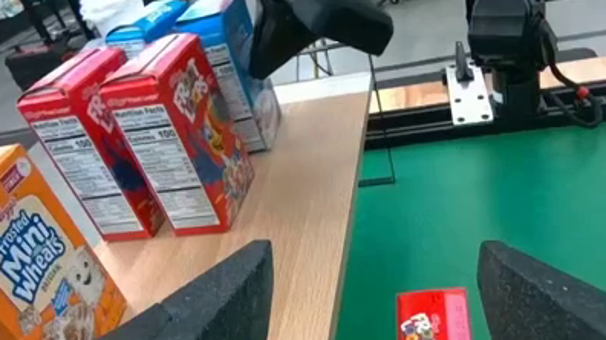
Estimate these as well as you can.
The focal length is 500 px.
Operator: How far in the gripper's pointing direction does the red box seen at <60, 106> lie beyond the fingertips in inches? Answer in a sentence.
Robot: The approach-axis offset between the TCP and the red box seen at <60, 106> is 8.0 in.
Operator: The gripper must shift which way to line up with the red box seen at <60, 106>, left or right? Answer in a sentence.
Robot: The red box seen at <60, 106> is positioned to the gripper's left.
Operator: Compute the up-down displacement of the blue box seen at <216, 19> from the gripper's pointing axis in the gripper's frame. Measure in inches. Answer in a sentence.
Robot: Measured in the wrist cam image, the blue box seen at <216, 19>'s vertical distance from the end effector's aim line is 1.5 in up.
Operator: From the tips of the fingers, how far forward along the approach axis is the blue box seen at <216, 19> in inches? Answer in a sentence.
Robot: Along the gripper's pointing direction, the blue box seen at <216, 19> lies ahead of the fingertips by 11.2 in.
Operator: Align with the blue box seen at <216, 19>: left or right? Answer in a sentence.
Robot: Relative to my fingers, the blue box seen at <216, 19> is on my left.
